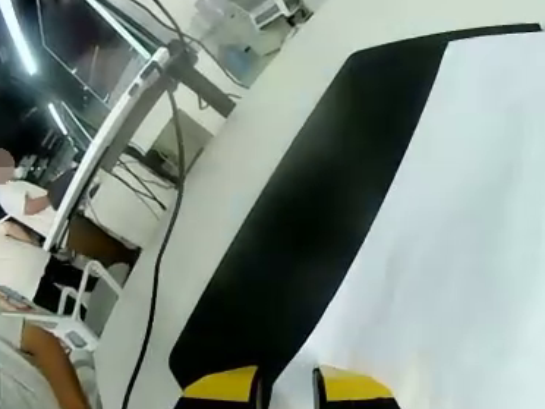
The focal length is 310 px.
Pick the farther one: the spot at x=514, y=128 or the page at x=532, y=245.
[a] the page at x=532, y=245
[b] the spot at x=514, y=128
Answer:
b
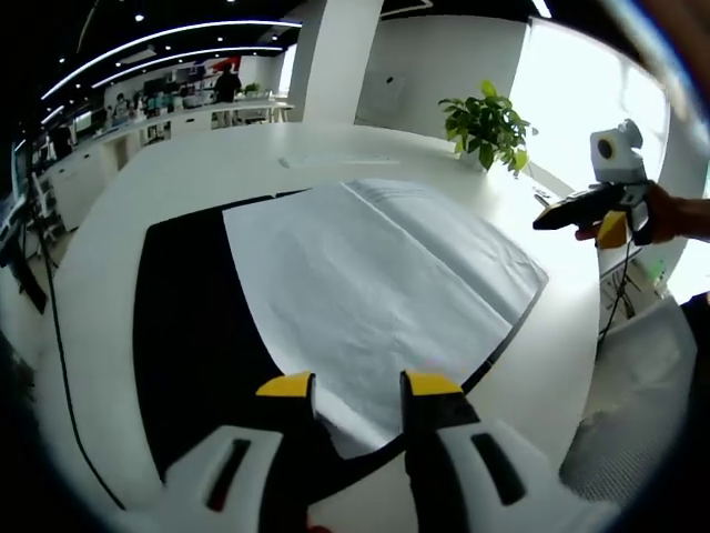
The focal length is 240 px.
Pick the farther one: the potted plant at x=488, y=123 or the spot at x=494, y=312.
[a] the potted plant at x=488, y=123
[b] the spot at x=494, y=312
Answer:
a
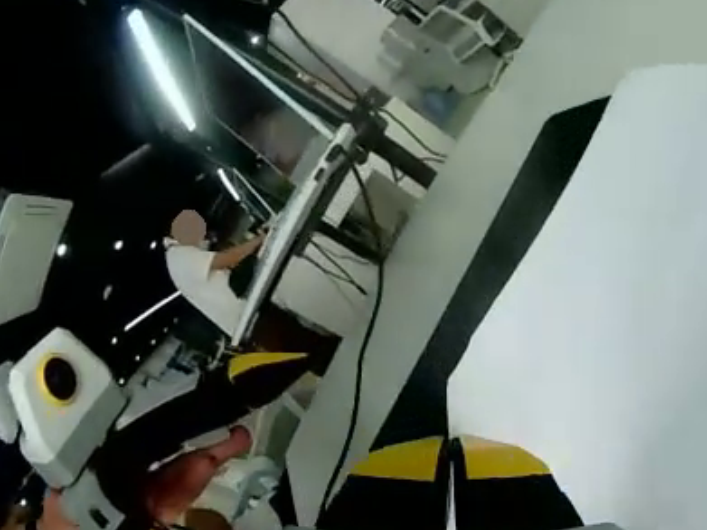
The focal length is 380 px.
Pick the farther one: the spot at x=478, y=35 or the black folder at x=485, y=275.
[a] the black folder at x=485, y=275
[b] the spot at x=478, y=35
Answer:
b
